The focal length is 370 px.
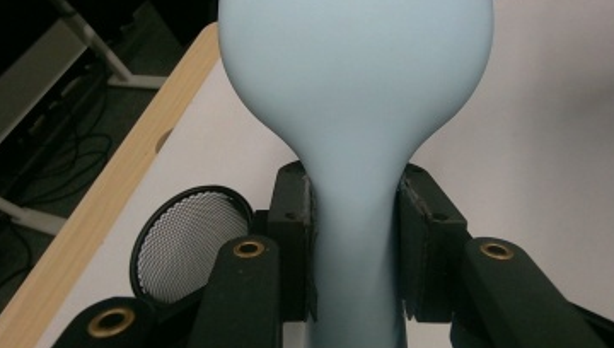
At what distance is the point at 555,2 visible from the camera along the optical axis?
1.310 ft

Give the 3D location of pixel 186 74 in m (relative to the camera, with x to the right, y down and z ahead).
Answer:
(-0.182, -0.152, 0.560)

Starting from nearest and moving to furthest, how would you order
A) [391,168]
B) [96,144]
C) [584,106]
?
[391,168] → [584,106] → [96,144]

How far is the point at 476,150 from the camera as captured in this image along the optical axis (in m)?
0.329

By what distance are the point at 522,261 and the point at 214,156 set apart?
15.14 inches

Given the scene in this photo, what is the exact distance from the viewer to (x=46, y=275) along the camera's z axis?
422mm

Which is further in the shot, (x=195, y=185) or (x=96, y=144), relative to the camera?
(x=96, y=144)

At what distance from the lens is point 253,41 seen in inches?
3.11

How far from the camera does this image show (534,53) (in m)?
0.370

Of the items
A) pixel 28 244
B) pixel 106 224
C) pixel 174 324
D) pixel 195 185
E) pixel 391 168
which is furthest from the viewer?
pixel 28 244

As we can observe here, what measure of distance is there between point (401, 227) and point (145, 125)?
19.86 inches

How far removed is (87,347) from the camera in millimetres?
53

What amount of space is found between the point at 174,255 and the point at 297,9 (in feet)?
0.792

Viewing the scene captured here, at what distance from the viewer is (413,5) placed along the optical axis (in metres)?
0.073

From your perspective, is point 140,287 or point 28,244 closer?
point 140,287

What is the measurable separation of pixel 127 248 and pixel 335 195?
356 millimetres

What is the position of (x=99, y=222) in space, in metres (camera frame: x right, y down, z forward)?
(-0.246, 0.058, 0.444)

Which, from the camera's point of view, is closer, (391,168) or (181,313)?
(181,313)

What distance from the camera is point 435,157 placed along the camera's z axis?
33.7 cm

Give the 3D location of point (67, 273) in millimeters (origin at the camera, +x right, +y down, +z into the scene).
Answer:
(-265, 110, 414)

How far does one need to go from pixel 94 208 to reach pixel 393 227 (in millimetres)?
465

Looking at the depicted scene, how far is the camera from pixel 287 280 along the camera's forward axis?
0.077 m

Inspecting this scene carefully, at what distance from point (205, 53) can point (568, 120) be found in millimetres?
489
